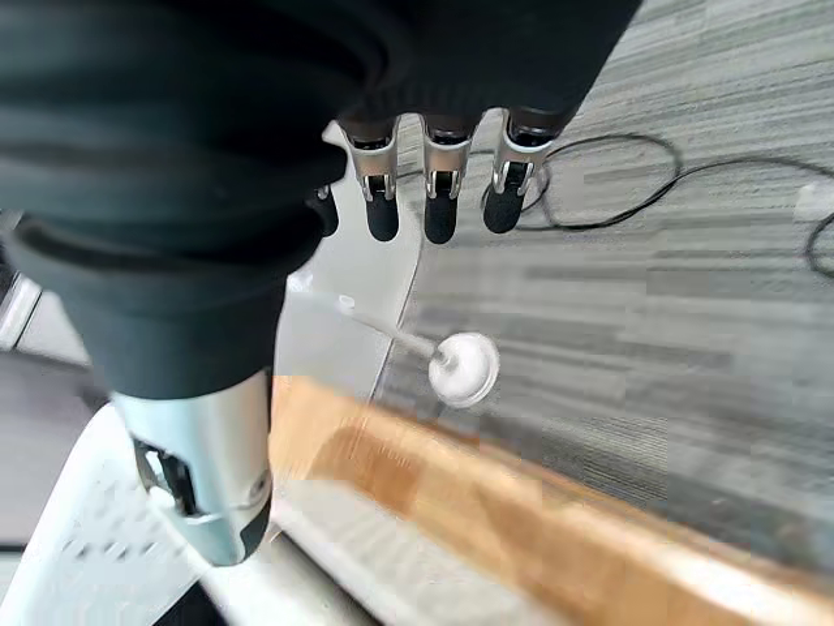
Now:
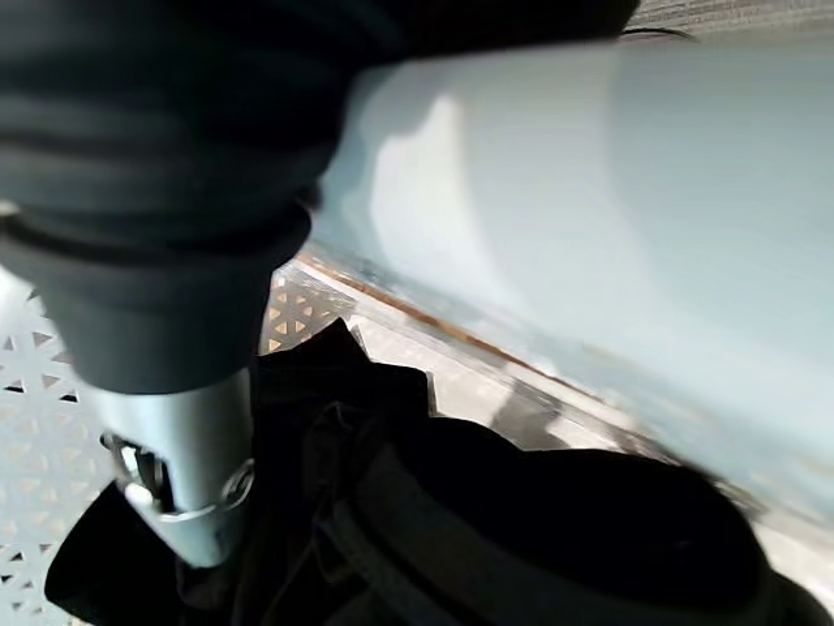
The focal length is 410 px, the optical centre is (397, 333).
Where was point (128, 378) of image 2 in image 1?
on the gripper
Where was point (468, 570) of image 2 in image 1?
out of view
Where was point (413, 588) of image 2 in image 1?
out of view
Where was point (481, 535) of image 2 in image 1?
out of view
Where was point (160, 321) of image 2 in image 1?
on the gripper
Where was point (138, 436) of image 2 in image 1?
on the gripper
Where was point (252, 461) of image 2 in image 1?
on the gripper
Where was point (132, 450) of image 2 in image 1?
on the gripper
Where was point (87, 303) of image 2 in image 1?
on the gripper
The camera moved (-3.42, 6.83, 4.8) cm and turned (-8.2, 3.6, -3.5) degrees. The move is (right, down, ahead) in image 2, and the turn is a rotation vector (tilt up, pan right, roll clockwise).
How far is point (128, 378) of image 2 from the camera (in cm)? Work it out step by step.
Match in image 1: it moves with the camera, so can't triangulate
Depth by eye ≈ 7.4 cm
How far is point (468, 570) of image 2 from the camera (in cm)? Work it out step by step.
Match in image 1: out of view, so can't triangulate
Depth by eye ≈ 6.9 cm
